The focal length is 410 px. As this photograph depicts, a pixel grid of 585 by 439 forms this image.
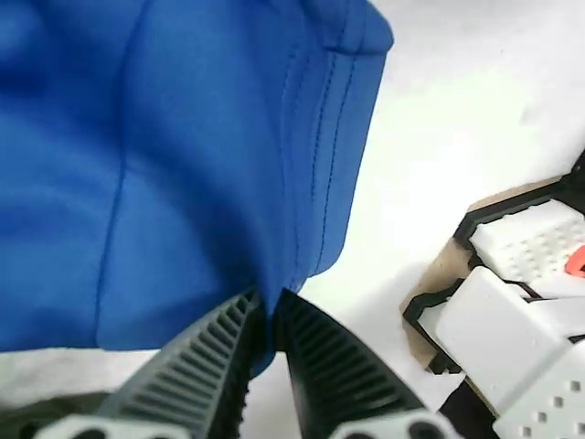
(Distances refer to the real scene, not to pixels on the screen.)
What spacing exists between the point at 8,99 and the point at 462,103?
0.15 meters

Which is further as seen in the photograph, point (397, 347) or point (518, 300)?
point (397, 347)

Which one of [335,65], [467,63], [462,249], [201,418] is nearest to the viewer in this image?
[201,418]

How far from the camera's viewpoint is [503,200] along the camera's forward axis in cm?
20.4

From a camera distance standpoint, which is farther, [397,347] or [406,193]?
[397,347]

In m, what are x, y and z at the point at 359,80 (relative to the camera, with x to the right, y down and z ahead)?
(0.021, -0.044, 0.132)

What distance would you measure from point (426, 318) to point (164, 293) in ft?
0.47

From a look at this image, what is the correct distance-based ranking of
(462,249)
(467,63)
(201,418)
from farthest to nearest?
(462,249), (467,63), (201,418)

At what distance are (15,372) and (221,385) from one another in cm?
11.9

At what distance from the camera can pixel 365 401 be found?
8.5 cm

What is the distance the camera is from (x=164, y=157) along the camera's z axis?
12.2cm

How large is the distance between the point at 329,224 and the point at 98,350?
106 millimetres

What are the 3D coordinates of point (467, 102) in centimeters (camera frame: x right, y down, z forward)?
(6.9, -4.6, 16.4)

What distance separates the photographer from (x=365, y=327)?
0.22 metres

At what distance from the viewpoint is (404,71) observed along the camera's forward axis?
0.15 m

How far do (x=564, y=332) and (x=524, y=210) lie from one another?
0.07 meters

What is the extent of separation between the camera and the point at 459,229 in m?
0.20

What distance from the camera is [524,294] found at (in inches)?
7.97

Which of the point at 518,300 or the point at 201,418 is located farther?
the point at 518,300

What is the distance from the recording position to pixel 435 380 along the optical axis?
28.0cm

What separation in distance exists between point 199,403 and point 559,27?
182 mm

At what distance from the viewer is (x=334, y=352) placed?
0.10 meters

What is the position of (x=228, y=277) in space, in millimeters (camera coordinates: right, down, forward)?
(-22, 19, 140)
